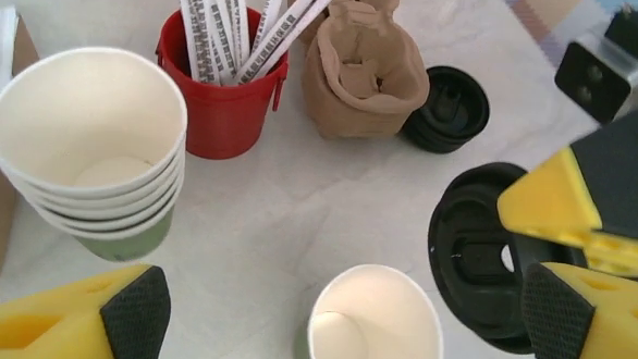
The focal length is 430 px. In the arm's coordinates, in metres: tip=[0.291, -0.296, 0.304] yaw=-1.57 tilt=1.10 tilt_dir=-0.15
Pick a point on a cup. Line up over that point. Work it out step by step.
Cup: pixel (93, 124)
Where the gripper would land: below the image
Error right in the image ≈ -0.113 m
Error up in the image ≈ 0.125 m
Image right, in the arm's axes = (cos(yaw), sin(yaw)) = (cos(-1.57), sin(-1.57)) = (0.001, -1.000)
Image up, in the arm's axes = (-sin(yaw), cos(yaw)) = (1.000, 0.001)
Move = error right × image right + error up × image up = -0.113 × (0.001, -1.000) + 0.125 × (1.000, 0.001) = (0.125, 0.113) m
New position = tip + move = (0.291, -0.296) + (0.125, 0.113) = (0.416, -0.183) m
Length of the move = √(0.125² + 0.113²) = 0.169 m
Lined up before moving (within 0.02 m)? 0.169 ≥ 0.02, so no
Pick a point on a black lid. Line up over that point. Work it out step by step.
Black lid: pixel (453, 115)
Where the gripper would land: below the image
Error right in the image ≈ 0.199 m
Error up in the image ≈ 0.260 m
Image right, in the arm's axes = (cos(yaw), sin(yaw)) = (cos(-1.57), sin(-1.57)) = (0.001, -1.000)
Image up, in the arm's axes = (-sin(yaw), cos(yaw)) = (1.000, 0.001)
Move = error right × image right + error up × image up = 0.199 × (0.001, -1.000) + 0.260 × (1.000, 0.001) = (0.260, -0.199) m
New position = tip + move = (0.291, -0.296) + (0.260, -0.199) = (0.551, -0.495) m
Length of the move = √(0.260² + (-0.199)²) = 0.327 m
Lined up before moving (within 0.02 m)? 0.327 ≥ 0.02, so no
